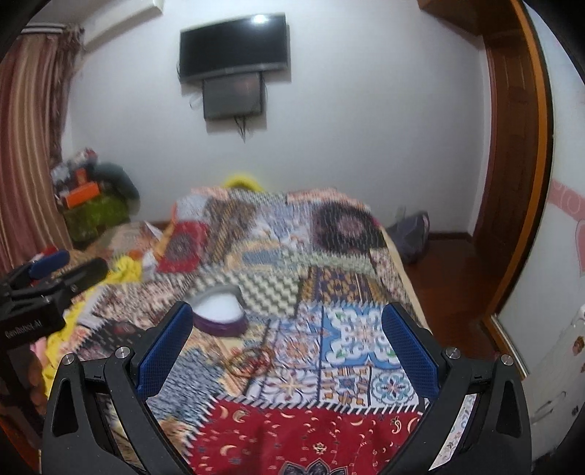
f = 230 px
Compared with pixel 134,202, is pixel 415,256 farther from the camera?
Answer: No
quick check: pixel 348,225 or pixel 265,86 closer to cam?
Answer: Pixel 348,225
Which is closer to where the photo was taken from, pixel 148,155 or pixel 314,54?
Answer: Pixel 314,54
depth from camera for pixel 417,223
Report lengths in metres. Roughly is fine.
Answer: 1.4 m
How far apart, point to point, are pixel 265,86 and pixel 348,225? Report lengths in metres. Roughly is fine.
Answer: 1.1 m
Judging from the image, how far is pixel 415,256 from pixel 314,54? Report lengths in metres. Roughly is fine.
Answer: 1.5 m
